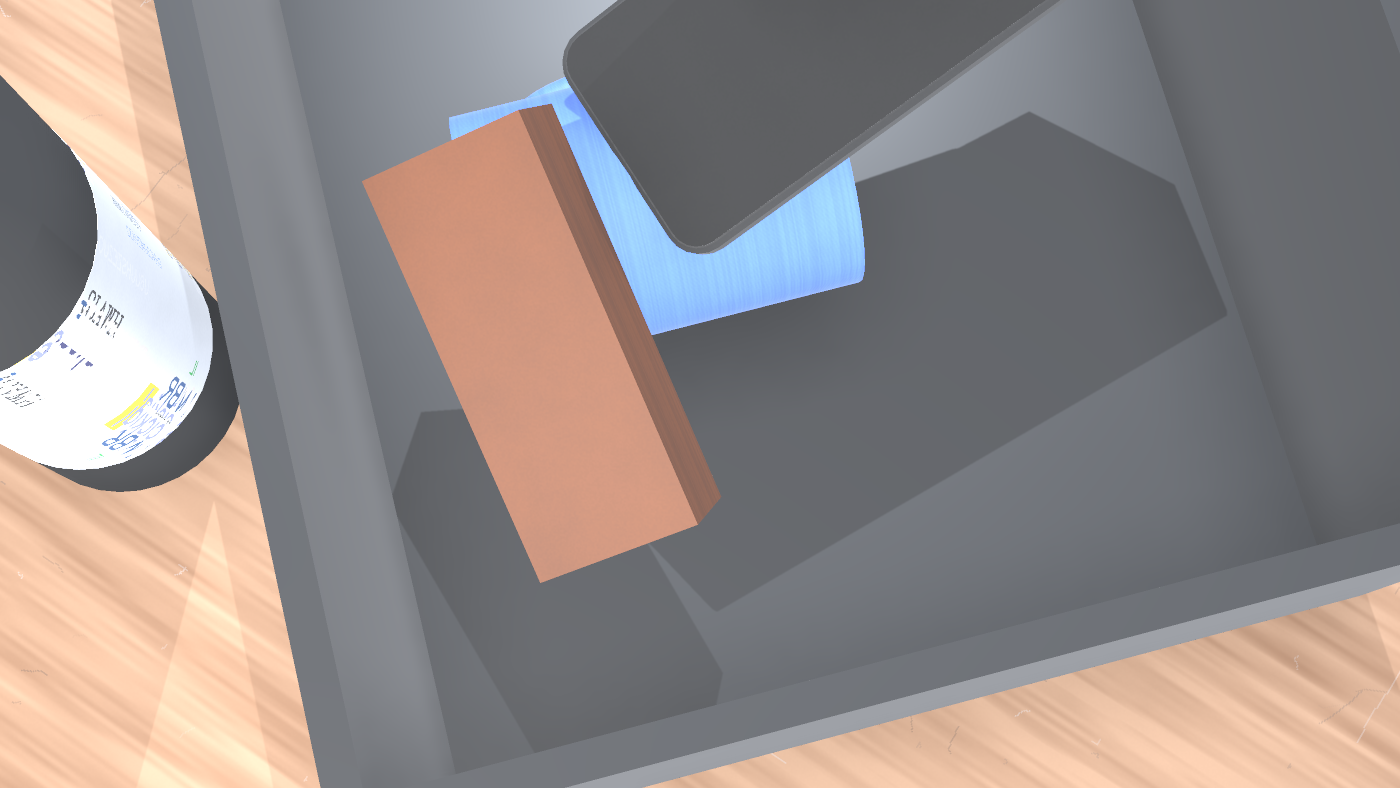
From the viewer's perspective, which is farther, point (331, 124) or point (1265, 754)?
point (331, 124)

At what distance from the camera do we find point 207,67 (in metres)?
0.458

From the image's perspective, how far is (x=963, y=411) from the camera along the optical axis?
1.990 feet

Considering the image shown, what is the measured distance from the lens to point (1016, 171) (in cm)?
62.5

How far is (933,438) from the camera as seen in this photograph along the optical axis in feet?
1.983

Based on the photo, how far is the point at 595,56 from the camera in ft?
1.761

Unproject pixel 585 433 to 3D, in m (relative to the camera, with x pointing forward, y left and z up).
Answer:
(0.507, 0.031, -0.011)

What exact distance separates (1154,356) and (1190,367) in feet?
0.040

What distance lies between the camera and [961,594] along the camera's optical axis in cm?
59.3

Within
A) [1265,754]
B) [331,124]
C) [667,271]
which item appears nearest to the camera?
[667,271]

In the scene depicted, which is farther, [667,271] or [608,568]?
[608,568]

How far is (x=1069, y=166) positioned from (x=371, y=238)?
234 mm

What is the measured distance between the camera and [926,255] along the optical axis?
61.8 cm

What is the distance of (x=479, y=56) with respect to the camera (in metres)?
0.635

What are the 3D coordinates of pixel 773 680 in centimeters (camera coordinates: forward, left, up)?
(58.8, -2.3, -9.0)

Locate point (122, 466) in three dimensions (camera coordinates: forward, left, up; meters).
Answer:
(0.572, 0.177, -0.022)

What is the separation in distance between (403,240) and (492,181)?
31 millimetres

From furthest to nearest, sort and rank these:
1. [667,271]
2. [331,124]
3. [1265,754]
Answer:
[331,124] → [1265,754] → [667,271]

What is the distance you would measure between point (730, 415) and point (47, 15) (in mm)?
274

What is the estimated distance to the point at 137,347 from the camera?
511mm

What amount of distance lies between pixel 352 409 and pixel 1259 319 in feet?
0.938

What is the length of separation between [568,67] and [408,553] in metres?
0.166

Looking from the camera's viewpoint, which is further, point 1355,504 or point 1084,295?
point 1084,295
